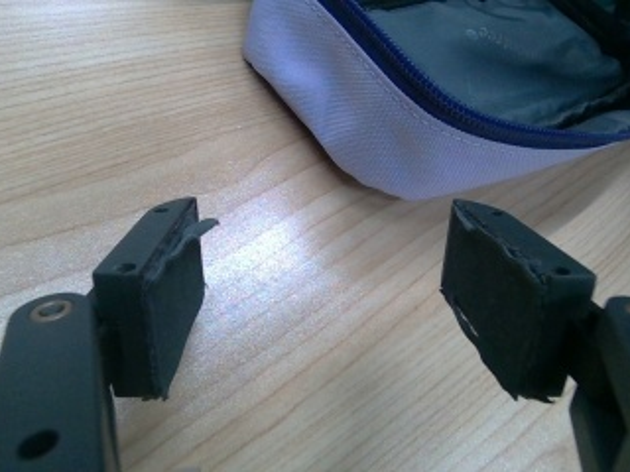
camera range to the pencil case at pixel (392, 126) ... 0.12 meters
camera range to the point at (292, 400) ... 0.11 meters
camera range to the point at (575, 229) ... 0.18 meters
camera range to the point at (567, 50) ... 0.23 meters
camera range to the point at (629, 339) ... 0.06 meters
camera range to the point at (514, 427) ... 0.13 meters
